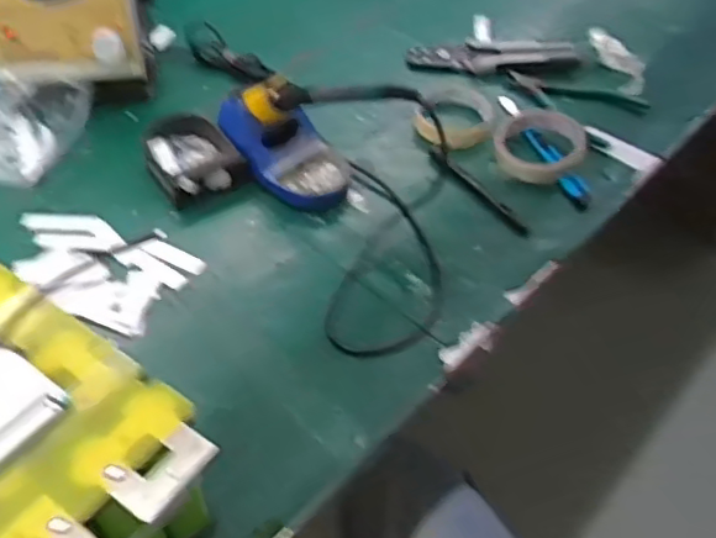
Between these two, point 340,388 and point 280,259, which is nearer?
point 340,388

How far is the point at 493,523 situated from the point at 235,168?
1.350 feet

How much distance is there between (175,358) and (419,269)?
22.0cm

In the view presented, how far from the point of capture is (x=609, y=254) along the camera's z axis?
5.156ft

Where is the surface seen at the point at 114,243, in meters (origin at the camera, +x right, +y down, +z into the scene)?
(-0.215, -0.022, 0.647)

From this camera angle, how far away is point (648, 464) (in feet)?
6.401

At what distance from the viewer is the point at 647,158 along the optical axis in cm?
76.8

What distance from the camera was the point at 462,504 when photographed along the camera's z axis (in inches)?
26.83

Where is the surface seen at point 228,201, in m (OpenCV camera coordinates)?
(-0.120, -0.062, 0.681)

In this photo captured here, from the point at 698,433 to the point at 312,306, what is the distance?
4.568 feet

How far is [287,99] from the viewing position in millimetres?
650

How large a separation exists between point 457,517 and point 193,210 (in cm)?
37.1

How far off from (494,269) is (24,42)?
0.491 m

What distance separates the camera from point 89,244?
64.2cm

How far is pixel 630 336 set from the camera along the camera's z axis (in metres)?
1.719

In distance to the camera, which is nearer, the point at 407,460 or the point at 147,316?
the point at 147,316

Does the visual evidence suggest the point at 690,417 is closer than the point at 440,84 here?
No

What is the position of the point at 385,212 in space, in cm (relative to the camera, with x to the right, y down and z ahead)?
(2.6, -5.3, 68.6)

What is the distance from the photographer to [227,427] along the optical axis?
1.785ft

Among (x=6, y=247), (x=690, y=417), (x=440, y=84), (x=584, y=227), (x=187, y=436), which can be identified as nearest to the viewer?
(x=187, y=436)

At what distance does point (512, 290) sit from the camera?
64.1 centimetres

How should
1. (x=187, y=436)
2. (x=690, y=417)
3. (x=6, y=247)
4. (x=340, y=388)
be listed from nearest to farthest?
(x=187, y=436), (x=340, y=388), (x=6, y=247), (x=690, y=417)

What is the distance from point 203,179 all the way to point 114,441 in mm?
348
